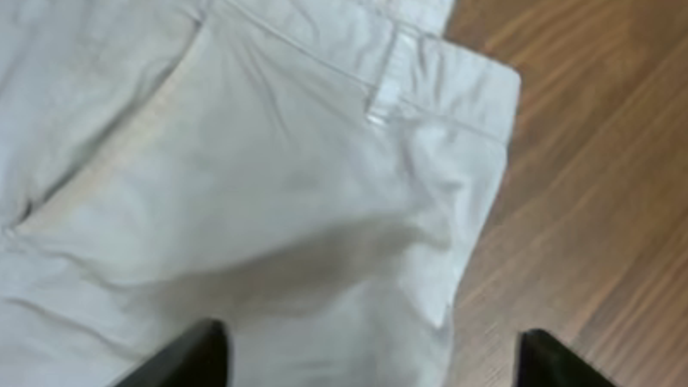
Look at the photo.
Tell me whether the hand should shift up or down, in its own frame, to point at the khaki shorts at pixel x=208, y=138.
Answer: down
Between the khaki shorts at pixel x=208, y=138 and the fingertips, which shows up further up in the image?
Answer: the khaki shorts at pixel x=208, y=138
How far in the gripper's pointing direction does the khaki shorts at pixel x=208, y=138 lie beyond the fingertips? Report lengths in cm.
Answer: approximately 18.7 cm
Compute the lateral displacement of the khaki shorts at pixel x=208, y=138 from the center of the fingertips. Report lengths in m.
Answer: left by 0.085 m
